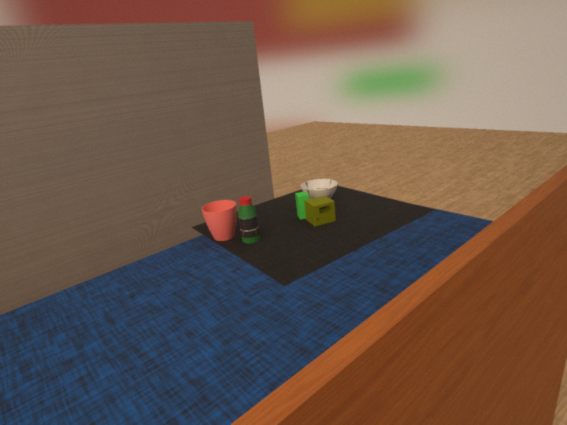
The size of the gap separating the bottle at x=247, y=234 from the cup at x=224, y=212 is 0.015 m.
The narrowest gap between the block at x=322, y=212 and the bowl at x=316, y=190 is 0.055 m.
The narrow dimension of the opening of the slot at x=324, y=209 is 0.016 m.
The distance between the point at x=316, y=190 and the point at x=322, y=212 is 0.117 m.
